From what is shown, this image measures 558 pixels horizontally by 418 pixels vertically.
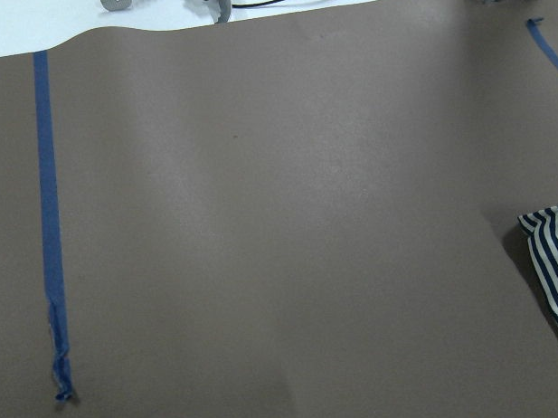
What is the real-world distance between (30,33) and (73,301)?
1.289 ft

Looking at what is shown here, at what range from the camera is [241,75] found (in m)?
0.32

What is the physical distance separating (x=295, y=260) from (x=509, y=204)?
14.8 centimetres

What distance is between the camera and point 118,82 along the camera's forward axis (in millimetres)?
308

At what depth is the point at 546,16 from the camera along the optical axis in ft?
1.24

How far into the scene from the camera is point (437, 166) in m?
0.29

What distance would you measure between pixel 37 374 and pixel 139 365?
50mm

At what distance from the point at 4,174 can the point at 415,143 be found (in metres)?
0.27

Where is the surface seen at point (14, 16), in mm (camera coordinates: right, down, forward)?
(-310, -225, 492)

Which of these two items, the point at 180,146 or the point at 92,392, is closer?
the point at 92,392

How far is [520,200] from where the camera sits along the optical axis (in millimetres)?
277

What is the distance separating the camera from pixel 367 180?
279 mm

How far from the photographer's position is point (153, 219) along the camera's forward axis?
0.26 metres

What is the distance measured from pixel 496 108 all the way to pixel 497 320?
167 mm

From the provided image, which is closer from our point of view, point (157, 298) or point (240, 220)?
point (157, 298)

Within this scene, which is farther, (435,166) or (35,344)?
(435,166)

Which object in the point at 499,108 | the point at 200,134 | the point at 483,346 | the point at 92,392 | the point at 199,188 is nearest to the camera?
the point at 92,392

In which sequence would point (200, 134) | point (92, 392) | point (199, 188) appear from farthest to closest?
point (200, 134) → point (199, 188) → point (92, 392)

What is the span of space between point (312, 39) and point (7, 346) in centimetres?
29.6

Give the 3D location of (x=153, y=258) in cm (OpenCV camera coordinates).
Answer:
(-7.3, 2.9, 24.4)

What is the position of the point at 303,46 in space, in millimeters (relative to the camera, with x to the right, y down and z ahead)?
(20, -130, 339)

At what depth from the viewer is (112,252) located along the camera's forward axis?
244 mm

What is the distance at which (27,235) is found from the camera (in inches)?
9.70
